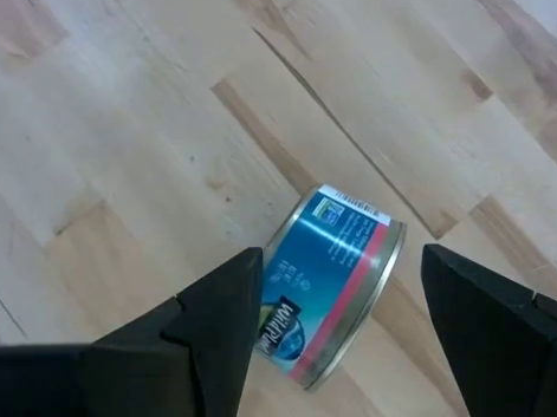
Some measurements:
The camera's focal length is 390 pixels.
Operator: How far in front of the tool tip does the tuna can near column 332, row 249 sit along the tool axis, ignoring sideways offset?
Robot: 3.3 cm
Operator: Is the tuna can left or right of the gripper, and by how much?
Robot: left 0.4 cm
